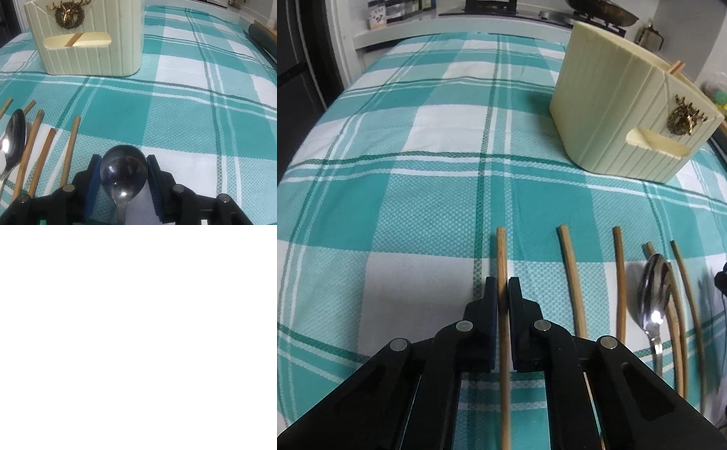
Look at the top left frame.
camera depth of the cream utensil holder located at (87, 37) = 16.6 centimeters
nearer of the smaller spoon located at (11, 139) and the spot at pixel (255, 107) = The smaller spoon located at (11, 139)
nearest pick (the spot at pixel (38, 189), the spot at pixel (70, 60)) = The spot at pixel (38, 189)
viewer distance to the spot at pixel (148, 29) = 34.3 centimeters
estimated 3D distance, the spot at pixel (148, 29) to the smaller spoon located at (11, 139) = 35.7 centimeters
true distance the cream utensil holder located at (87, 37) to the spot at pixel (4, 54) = 34.4 centimeters
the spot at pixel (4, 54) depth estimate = 29.4 centimeters
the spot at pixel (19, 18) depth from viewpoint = 51.6 centimeters
